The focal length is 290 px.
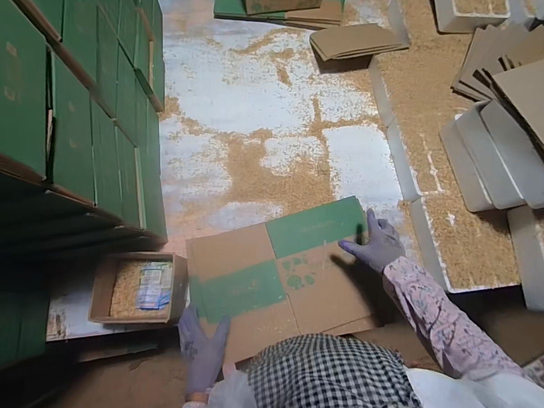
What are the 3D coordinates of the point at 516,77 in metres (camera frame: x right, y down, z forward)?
(0.484, -0.249, 0.569)

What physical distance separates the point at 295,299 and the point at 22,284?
21.87 inches

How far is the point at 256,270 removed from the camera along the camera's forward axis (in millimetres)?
672

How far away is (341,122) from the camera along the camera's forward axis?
88.4 cm

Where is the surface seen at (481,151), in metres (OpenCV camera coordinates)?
(0.481, -0.120, 0.662)

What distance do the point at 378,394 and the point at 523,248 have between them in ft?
2.030

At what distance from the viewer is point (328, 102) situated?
2.943ft

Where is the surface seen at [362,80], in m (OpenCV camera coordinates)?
(0.295, -0.403, 0.935)

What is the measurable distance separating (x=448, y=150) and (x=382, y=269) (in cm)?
45.1

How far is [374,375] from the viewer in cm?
30.6

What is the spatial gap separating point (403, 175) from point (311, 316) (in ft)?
1.531

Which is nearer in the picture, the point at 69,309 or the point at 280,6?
the point at 69,309

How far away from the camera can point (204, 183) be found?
80.2cm

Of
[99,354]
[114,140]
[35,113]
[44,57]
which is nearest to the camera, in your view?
[35,113]

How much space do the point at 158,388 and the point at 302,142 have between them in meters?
1.267

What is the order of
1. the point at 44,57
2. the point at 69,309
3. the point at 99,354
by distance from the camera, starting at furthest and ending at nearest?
1. the point at 99,354
2. the point at 69,309
3. the point at 44,57

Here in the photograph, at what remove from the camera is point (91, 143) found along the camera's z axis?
42.7 cm

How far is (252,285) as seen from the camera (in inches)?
26.02

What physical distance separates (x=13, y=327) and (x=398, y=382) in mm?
695

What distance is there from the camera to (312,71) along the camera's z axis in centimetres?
93.2

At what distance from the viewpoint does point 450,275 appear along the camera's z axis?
2.191 feet

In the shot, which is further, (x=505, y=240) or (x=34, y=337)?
(x=505, y=240)

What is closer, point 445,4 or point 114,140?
point 114,140
